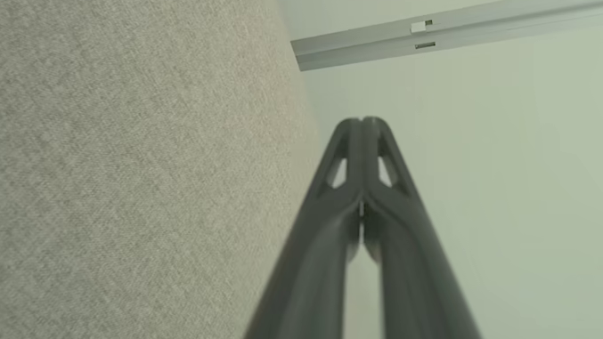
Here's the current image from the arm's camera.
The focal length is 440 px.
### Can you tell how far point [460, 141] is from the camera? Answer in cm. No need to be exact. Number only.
79

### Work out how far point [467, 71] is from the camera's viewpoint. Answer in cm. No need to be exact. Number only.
70

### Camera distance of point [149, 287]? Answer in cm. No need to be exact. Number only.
20

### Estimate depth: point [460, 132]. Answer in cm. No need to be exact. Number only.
77

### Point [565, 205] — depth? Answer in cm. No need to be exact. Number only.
82

